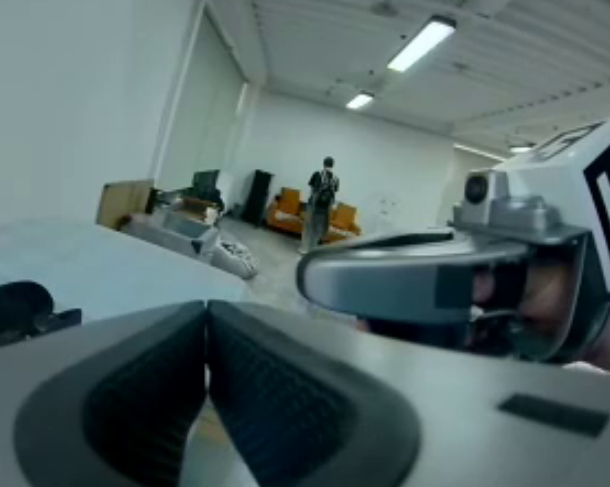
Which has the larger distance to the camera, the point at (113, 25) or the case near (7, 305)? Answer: the point at (113, 25)
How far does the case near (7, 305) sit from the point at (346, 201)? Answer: approximately 432.9 cm
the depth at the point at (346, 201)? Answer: approximately 452.5 cm
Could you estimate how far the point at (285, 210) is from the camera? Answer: approximately 447.9 cm
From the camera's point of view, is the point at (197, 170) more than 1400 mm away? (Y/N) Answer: Y
